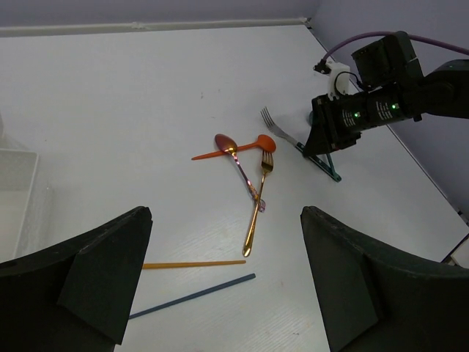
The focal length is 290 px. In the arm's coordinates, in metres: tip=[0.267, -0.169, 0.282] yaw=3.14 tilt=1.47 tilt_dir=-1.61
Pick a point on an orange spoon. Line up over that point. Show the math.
Orange spoon: pixel (264, 142)
Where the gripper would land: (163, 301)
Gap right in the image: about 0.152 m
Gap up in the image: about 0.286 m
Image right, in the arm's axes = (cos(yaw), sin(yaw)) = (cos(3.14), sin(3.14)) = (-1.000, 0.002)
Image up, in the arm's axes = (-sin(yaw), cos(yaw)) = (-0.002, -1.000)
Move = gap right * image right + gap up * image up = 0.152 * (-1.000, 0.002) + 0.286 * (-0.002, -1.000) = (-0.153, -0.286) m
New position = tip + move = (0.267, -0.169) + (-0.153, -0.286) = (0.114, -0.455) m
Distance to move = sqrt((-0.153)^2 + (-0.286)^2) = 0.324 m
Already lined up (within 0.02 m)? 0.324 >= 0.02, so no
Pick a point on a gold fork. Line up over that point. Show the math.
Gold fork: pixel (267, 159)
Where the gripper would land: (163, 301)
Gap right in the image: about 0.155 m
Gap up in the image: about 0.248 m
Image right, in the arm's axes = (cos(yaw), sin(yaw)) = (cos(3.14), sin(3.14)) = (-1.000, 0.002)
Image up, in the arm's axes = (-sin(yaw), cos(yaw)) = (-0.002, -1.000)
Move = gap right * image right + gap up * image up = 0.155 * (-1.000, 0.002) + 0.248 * (-0.002, -1.000) = (-0.155, -0.248) m
New position = tip + move = (0.267, -0.169) + (-0.155, -0.248) = (0.112, -0.417) m
Distance to move = sqrt((-0.155)^2 + (-0.248)^2) = 0.292 m
Already lined up (within 0.02 m)? 0.292 >= 0.02, so no
